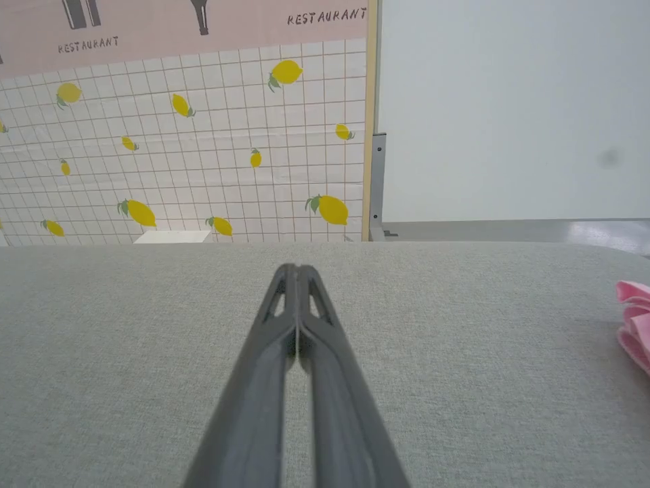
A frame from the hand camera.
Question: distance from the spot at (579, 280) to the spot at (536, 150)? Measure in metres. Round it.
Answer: About 0.80 m apart.

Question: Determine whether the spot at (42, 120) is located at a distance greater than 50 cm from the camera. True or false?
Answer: True.

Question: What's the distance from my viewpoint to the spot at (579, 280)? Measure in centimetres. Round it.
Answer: Depth: 36 cm.

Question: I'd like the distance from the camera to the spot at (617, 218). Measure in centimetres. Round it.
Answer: 110 cm or so.

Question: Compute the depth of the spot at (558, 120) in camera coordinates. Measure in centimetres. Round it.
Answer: Roughly 98 cm from the viewpoint.

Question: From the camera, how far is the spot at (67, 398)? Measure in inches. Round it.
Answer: The camera is 9 in from the spot at (67, 398).

